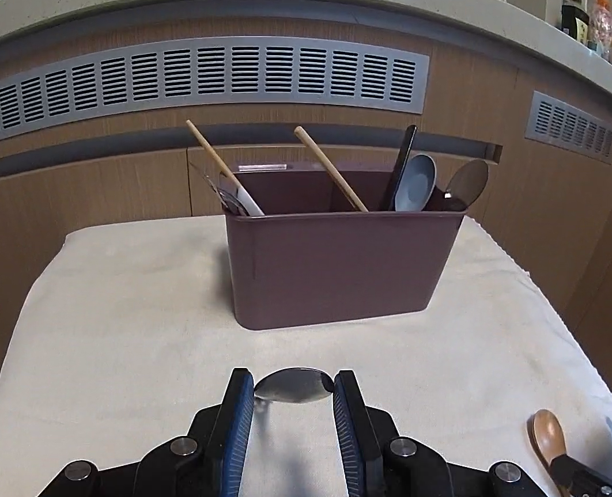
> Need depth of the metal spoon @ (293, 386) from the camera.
Its depth is about 123 millimetres.
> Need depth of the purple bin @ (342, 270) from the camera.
Its depth is about 258 millimetres.
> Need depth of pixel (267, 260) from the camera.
Its depth is about 238 millimetres.
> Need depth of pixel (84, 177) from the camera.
Its depth is about 373 millimetres.
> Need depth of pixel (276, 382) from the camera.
Its depth is about 123 millimetres.
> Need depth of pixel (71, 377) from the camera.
Its depth is about 212 millimetres.
